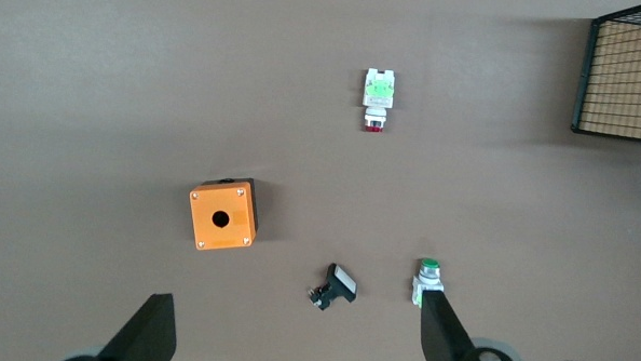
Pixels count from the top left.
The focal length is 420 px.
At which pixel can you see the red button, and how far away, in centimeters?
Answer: (378, 98), 54.8 cm
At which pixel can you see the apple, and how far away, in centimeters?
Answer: not visible
